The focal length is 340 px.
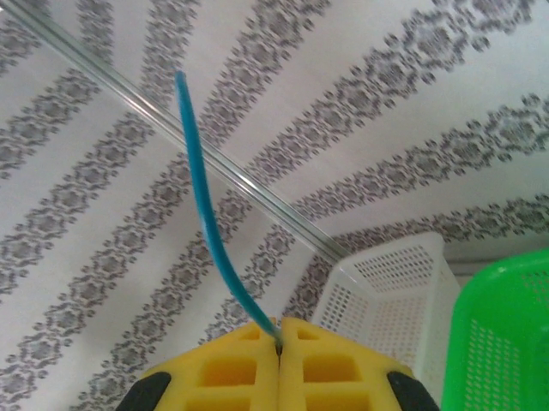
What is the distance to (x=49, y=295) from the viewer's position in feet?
1.972

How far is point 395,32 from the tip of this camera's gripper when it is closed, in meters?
0.348

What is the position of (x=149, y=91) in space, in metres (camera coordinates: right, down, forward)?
(-0.256, -0.242, 0.686)

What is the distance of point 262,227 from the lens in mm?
791

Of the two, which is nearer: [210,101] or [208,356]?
[208,356]

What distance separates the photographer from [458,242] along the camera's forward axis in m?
0.567

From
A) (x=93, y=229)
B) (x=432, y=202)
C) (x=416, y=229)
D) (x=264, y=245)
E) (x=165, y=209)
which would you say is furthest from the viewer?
(x=264, y=245)

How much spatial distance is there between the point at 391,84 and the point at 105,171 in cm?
55.8

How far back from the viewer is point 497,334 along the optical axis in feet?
1.289

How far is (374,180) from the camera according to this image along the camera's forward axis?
0.552m

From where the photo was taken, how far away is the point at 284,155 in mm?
630

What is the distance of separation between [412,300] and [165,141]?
59.1 centimetres

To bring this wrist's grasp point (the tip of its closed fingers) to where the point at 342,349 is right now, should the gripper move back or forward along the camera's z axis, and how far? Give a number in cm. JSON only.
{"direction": "back", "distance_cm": 2.1}

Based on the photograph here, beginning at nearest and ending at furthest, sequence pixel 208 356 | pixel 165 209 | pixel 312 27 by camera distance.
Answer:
pixel 208 356, pixel 312 27, pixel 165 209

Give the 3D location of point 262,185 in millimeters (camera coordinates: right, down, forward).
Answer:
(-29, -54, 774)

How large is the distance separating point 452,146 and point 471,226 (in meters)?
0.166

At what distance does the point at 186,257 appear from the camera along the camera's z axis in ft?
2.334

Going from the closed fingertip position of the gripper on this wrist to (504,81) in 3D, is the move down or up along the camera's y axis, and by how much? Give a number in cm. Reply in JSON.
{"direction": "up", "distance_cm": 15.8}

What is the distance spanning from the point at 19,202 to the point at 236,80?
1.482 feet

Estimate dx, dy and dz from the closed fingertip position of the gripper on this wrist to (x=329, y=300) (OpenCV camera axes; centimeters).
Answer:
(10.7, 14.5, 56.7)

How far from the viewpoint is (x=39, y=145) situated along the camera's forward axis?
2.077 feet

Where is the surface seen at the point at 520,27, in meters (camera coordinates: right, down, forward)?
(0.206, -0.152, 0.281)

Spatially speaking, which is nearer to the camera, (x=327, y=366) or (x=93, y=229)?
(x=327, y=366)

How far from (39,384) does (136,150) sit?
460 mm

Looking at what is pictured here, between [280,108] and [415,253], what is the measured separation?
0.325 meters

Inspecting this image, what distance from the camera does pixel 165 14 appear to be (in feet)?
1.595
